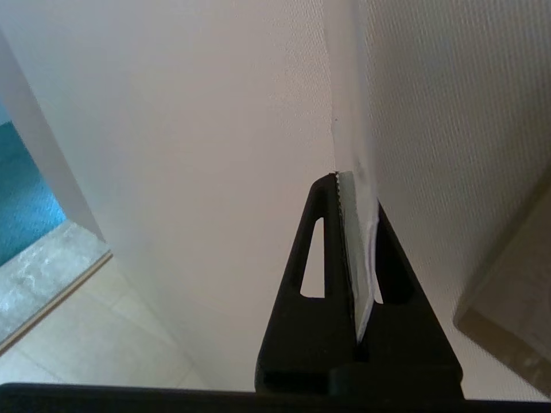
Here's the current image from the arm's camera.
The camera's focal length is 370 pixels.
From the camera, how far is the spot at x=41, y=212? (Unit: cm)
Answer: 140.4 cm
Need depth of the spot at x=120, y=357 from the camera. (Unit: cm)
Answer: 102.5 cm
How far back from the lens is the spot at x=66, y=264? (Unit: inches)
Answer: 48.7 in
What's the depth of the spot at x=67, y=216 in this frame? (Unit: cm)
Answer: 137.1 cm
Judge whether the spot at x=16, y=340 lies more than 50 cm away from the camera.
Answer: yes
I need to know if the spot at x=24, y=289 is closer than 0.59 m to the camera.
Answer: no
